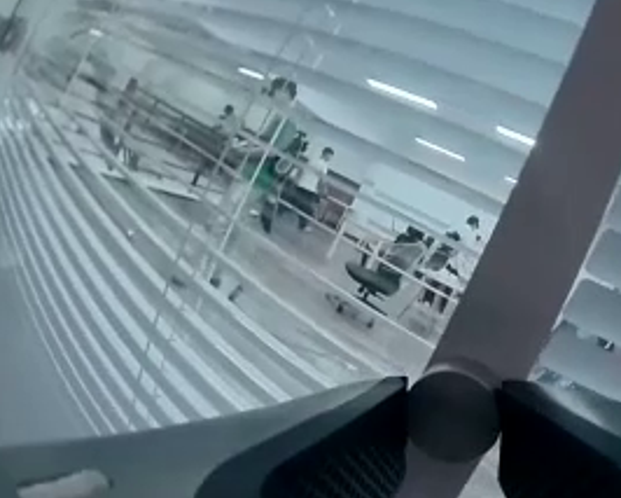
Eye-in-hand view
Q: Between pixel (535, 265) and pixel (176, 347), how much farther out is the latter? A rough figure will do.
A: 153 mm
Q: Which has more distance from the camera: pixel (526, 183) or pixel (309, 17)?
A: pixel (309, 17)
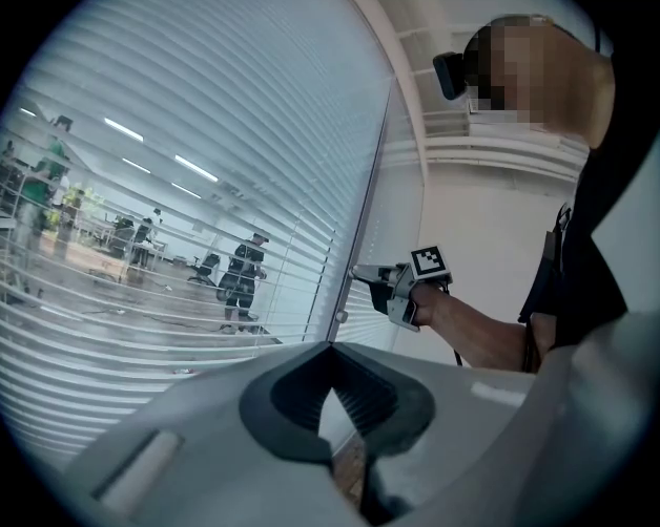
Q: Which has more distance from the camera: pixel (250, 182) or pixel (449, 233)?
A: pixel (449, 233)
